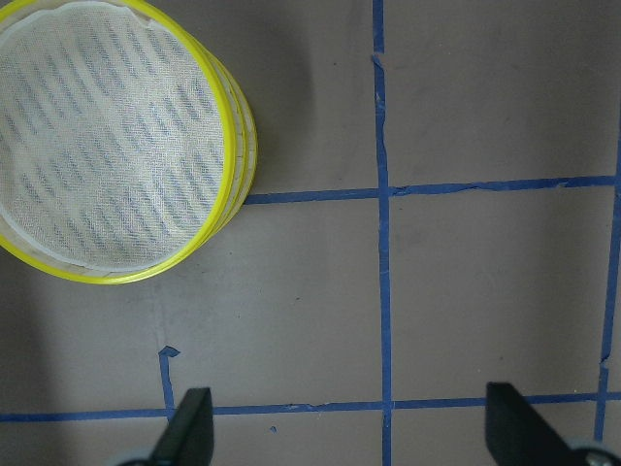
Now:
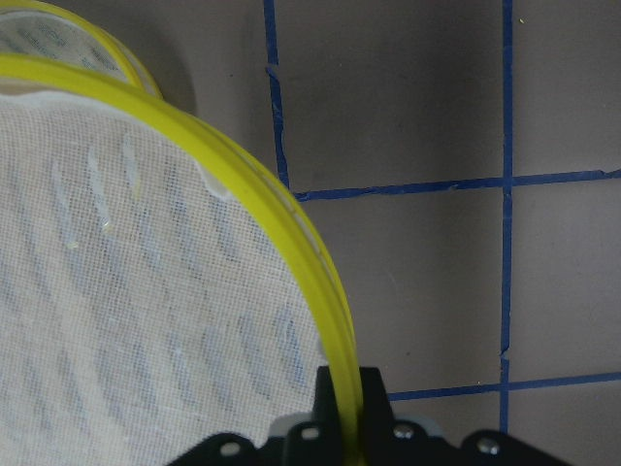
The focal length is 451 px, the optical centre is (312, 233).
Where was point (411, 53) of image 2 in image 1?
[525, 43]
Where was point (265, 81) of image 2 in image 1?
[369, 69]
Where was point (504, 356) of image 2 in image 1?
[603, 365]
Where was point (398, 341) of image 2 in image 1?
[492, 344]
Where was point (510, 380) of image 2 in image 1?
[609, 389]
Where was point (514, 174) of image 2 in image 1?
out of view
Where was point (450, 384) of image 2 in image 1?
[544, 392]
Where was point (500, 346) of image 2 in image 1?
[600, 354]
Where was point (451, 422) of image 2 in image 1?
hidden
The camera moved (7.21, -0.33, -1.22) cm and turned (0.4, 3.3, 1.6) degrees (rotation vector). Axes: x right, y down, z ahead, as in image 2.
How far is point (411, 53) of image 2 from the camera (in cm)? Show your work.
In image 1: (525, 43)
Lens distortion: small
Without the rotation = (525, 43) rotated by (-0.4, -3.3, -1.6) degrees = (488, 46)
Parallax in x = 488 - 411 = 77 px
Pixels from centre = 488 - 312 = 176 px
Depth = (focal length × move right - pixels from centre × move ahead) / parallax = (451 × 7.21 - 176 × (-1.22)) / 77 = (3251.71 - (-214.72)) / 77 = 3466.43 / 77 = 45.0 cm
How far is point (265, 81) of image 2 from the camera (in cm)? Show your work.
In image 1: (369, 69)
Lens distortion: small
Without the rotation = (369, 69) rotated by (-0.4, -3.3, -1.6) degrees = (338, 72)
Parallax in x = 338 - 265 = 73 px
Pixels from centre = 338 - 312 = 26 px
Depth = (focal length × move right - pixels from centre × move ahead) / parallax = (451 × 7.21 - 26 × (-1.22)) / 73 = (3251.71 - (-31.72)) / 73 = 3283.43 / 73 = 45.0 cm
